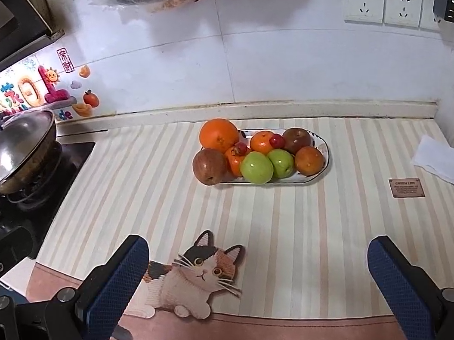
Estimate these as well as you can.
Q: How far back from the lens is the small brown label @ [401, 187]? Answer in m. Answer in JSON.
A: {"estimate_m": 0.484}
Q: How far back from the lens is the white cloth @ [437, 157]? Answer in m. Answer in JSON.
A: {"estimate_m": 0.502}
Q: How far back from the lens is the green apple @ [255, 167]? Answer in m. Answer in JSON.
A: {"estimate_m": 0.476}
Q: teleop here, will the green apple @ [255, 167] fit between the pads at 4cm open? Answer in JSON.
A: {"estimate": false}
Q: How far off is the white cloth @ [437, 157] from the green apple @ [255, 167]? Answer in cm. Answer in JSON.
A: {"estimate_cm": 41.1}
